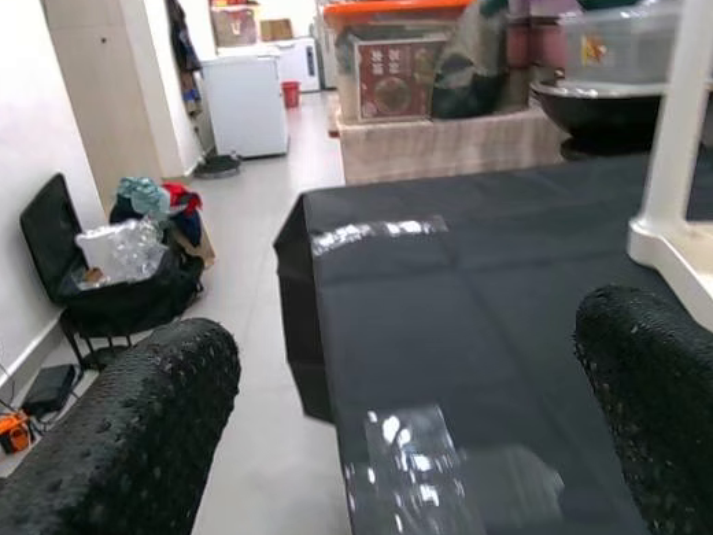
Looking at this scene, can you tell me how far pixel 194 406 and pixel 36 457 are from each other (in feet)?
0.074

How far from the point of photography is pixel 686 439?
0.226 feet

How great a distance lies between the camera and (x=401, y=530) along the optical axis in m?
0.267

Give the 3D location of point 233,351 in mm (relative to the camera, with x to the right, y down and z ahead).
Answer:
(-22, 15, 100)

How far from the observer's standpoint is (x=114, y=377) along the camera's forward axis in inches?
2.89

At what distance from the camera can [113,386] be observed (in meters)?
0.072

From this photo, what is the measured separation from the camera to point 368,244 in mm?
596

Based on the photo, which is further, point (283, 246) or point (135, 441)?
point (283, 246)

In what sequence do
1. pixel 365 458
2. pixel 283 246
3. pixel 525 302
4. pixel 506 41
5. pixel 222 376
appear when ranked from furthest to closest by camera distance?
1. pixel 506 41
2. pixel 283 246
3. pixel 525 302
4. pixel 365 458
5. pixel 222 376

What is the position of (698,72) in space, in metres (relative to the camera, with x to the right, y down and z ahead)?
(0.282, -0.161, 0.456)

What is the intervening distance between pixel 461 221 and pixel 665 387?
22.48 inches

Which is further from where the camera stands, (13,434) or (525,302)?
(13,434)

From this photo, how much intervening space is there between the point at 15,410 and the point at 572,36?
1567 mm

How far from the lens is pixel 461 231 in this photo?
0.609m

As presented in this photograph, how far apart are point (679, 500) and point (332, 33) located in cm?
119.3

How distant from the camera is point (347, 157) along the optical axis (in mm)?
1334

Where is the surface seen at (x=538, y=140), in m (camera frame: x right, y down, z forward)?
(0.444, -0.311, 1.362)

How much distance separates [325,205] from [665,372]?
656 millimetres

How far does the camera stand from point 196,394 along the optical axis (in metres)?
0.082

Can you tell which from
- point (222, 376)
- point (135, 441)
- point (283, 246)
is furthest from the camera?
point (283, 246)

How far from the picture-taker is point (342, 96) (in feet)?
3.976

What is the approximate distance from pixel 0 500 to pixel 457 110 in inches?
49.49

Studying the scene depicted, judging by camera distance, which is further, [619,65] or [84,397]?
[619,65]
